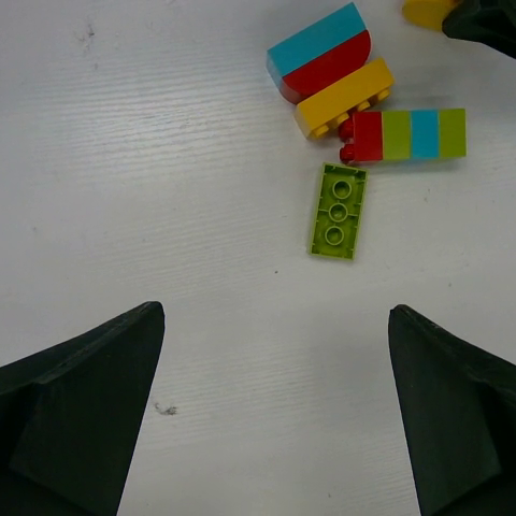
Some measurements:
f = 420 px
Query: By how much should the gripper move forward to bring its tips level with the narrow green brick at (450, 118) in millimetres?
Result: 167 millimeters.
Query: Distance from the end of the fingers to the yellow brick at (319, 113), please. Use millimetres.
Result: 167 millimeters.
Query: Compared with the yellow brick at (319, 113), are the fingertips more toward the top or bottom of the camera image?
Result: Bottom.
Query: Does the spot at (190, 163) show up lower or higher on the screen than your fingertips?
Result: Higher.
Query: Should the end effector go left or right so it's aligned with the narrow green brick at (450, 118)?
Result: Right.
